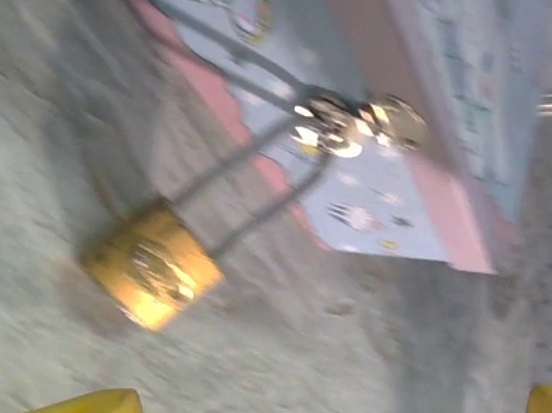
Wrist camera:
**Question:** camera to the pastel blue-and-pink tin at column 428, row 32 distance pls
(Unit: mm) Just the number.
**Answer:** 129

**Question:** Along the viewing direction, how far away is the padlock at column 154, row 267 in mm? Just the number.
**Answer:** 139

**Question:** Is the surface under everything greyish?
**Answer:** Yes, it's grey

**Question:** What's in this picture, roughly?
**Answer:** A brass-coloured padlock with a long shackle at the shiny clasp of a pastel blue-and-pink box, on a grey surface with yellow gripper tips at the bottom edge.

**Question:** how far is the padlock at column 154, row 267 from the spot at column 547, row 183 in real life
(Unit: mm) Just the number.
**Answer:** 631

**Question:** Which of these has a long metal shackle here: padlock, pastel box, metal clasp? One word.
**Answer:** Padlock

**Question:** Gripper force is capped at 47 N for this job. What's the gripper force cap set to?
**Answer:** 47 N

